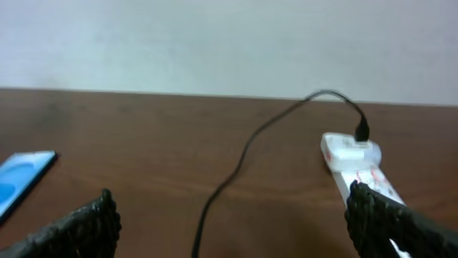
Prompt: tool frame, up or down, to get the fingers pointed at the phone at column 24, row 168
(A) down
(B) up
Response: (A)

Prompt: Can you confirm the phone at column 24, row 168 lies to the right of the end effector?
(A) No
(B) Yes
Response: (A)

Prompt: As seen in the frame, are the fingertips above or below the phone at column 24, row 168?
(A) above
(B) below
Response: (B)

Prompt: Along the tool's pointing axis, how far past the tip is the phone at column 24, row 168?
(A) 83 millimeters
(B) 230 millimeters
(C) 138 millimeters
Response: (B)

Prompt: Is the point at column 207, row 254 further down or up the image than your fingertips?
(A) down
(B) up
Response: (A)

